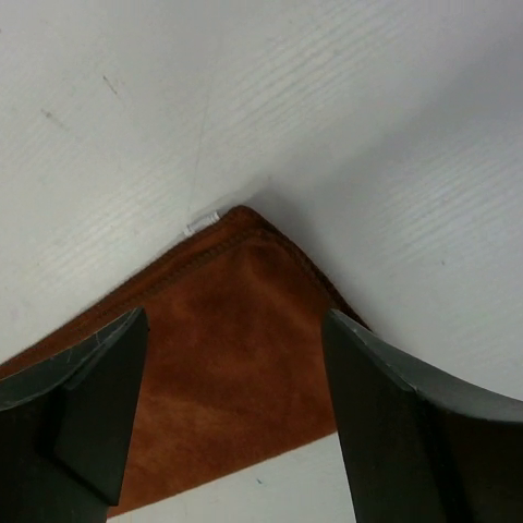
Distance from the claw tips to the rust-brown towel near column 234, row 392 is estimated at 13 centimetres.
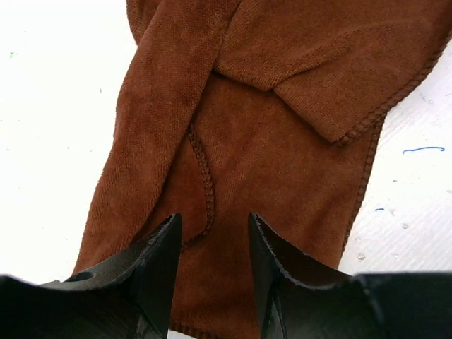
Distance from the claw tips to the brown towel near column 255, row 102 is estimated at 7 centimetres.
